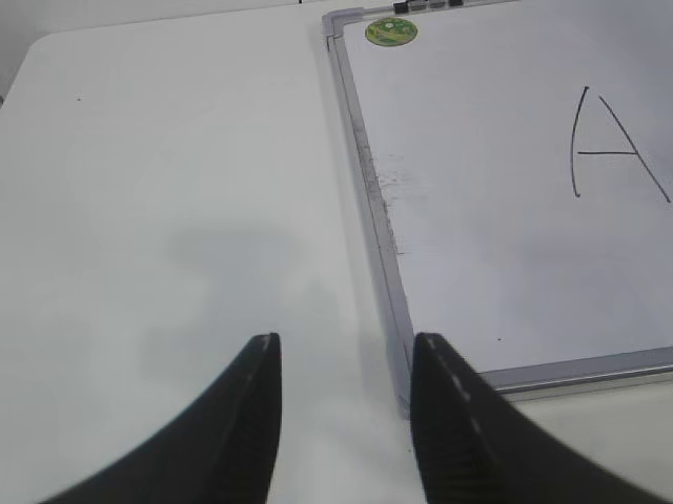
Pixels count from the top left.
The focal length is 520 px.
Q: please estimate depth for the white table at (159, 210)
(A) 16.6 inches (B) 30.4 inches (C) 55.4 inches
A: (A) 16.6 inches
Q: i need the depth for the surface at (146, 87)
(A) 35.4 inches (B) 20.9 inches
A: (B) 20.9 inches
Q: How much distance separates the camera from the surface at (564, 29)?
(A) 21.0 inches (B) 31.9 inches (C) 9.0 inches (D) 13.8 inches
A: (A) 21.0 inches
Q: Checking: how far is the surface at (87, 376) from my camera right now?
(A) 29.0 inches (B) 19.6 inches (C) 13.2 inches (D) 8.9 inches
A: (C) 13.2 inches
